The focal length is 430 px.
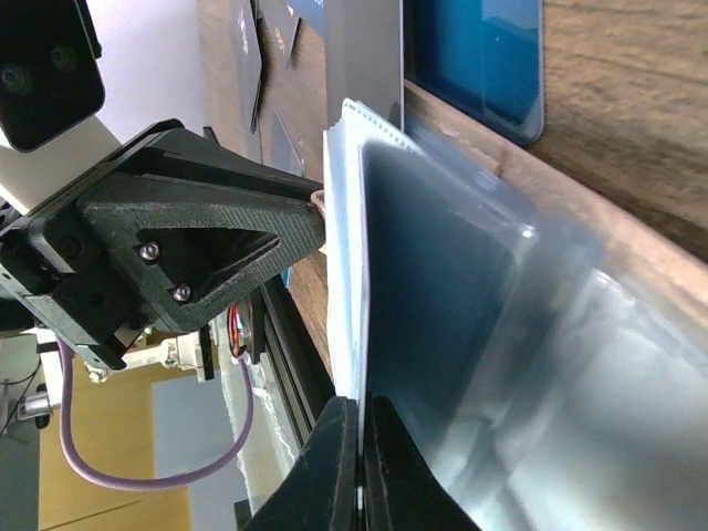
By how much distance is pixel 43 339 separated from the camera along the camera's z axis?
774 millimetres

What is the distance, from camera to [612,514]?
0.062 m

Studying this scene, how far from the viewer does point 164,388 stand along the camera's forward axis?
13.545 feet

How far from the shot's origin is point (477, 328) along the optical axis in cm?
8.7

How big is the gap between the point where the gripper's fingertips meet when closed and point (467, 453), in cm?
2.5

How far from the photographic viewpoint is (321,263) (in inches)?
7.37

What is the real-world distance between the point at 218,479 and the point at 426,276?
12.568 feet

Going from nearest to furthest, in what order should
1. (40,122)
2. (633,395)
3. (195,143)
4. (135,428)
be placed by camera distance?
(633,395) → (40,122) → (195,143) → (135,428)

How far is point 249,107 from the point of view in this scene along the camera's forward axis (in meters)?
0.270

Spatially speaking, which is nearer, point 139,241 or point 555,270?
point 555,270

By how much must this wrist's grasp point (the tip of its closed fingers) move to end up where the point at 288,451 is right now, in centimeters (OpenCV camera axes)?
(-4.5, 9.4, 20.1)

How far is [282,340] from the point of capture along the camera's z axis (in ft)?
0.916

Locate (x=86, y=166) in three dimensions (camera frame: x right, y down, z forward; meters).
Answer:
(-0.105, -0.039, 0.169)

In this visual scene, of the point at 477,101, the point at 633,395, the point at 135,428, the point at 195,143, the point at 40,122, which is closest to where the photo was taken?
the point at 633,395

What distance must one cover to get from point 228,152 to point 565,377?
139mm

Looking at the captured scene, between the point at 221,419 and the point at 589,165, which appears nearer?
the point at 589,165

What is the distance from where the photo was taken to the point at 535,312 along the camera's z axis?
0.234 feet

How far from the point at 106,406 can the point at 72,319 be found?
451.3 centimetres

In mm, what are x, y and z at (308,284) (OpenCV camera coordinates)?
(-21, 9, 210)

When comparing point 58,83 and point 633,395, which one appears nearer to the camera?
point 633,395

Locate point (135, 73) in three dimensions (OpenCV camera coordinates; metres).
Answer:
(-0.280, -0.248, 0.553)

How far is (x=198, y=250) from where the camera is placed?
0.177 meters

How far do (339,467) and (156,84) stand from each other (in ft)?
2.056

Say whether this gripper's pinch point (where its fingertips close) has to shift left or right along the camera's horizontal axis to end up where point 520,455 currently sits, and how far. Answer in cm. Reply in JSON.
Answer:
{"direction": "right", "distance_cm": 3.0}

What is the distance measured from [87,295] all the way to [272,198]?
8.0 centimetres

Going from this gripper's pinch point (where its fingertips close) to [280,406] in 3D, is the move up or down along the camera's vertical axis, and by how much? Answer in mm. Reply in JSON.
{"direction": "down", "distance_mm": 67}

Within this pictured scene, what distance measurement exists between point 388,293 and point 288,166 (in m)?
0.121
